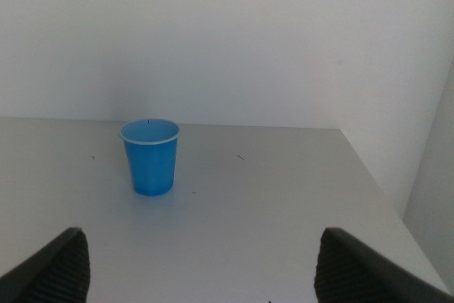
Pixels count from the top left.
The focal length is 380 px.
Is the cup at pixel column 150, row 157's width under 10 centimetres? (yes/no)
yes
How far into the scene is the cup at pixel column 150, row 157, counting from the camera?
About 0.414 metres from the camera.
